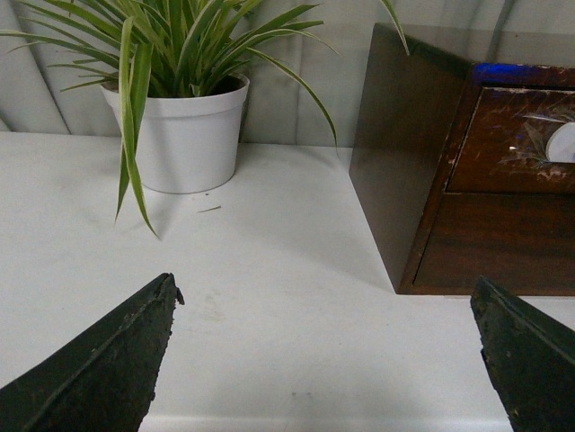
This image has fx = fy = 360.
What direction, left or right, puts the gripper in line with the drawer at [499, 159]? Tell me briefly.
Pretty sure it's right.

How far forward, along the gripper's axis, is the drawer at [499, 159] from the tips of the jaws? Tell me briefly.
Estimated 17.1 cm.

